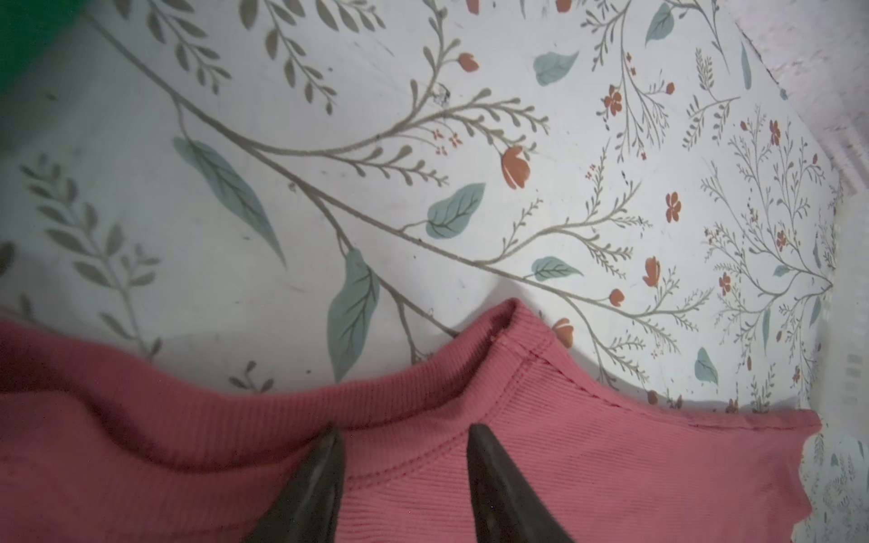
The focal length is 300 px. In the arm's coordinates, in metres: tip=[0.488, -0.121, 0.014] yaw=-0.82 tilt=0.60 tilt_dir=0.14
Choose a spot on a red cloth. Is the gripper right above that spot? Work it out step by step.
Red cloth: at (137, 457)
Where the gripper would land: (395, 429)
Offset right in the image ≈ -0.070 m
Offset up in the image ≈ 0.006 m (measured parallel to the ground, though from here the point appears below the landing spot)
Image right, in the arm's axes = (cos(yaw), sin(yaw)) = (cos(-0.82), sin(-0.82)) = (0.682, -0.731)
Image up, in the arm's axes = (-sin(yaw), cos(yaw)) = (0.731, 0.682)
Move = offset right × image right + offset up × image up = -0.070 × (0.682, -0.731) + 0.006 × (0.731, 0.682) = (-0.043, 0.055) m
Target = tip + move = (0.488, -0.121) + (-0.043, 0.055) = (0.445, -0.066) m
Distance to move = √((-0.043)² + 0.055²) = 0.070 m
Lined up (within 0.02 m)? 0.070 ≥ 0.02, so no
